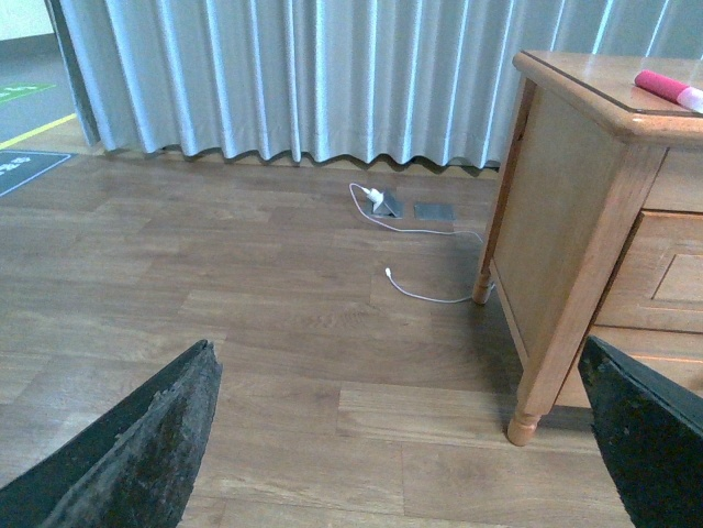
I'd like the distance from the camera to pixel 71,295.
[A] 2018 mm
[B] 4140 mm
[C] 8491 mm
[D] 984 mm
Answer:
D
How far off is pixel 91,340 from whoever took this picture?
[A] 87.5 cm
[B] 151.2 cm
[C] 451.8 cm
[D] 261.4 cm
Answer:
A
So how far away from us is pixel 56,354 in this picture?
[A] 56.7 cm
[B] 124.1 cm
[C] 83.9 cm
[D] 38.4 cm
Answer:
C
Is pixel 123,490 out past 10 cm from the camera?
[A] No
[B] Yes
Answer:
A
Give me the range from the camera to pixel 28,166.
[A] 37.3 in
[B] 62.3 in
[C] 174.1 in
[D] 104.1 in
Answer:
B
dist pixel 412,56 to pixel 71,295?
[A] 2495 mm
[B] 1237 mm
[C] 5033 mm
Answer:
B
